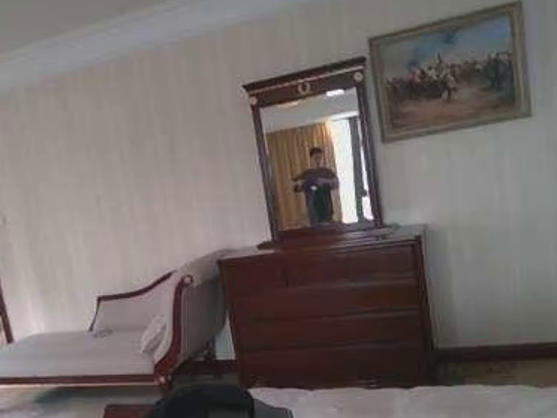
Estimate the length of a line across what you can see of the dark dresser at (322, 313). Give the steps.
Real size ≈ 111.8 cm
Edge pixels: (231, 321), (426, 304)
Size in pixels = √((426 - 231)² + (321 - 304)²) = 196 px
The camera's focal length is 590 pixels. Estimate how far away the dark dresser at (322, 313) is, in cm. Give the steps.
Distance = focal length · real size / size in pixels = 590 · 111.8 / 196 = 336.5 cm
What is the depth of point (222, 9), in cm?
361.1
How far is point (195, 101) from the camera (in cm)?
380.6
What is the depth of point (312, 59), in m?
3.50
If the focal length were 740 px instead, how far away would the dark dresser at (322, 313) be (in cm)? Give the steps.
Distance = focal length · real size / size in pixels = 740 · 111.8 / 196 = 422.1 cm
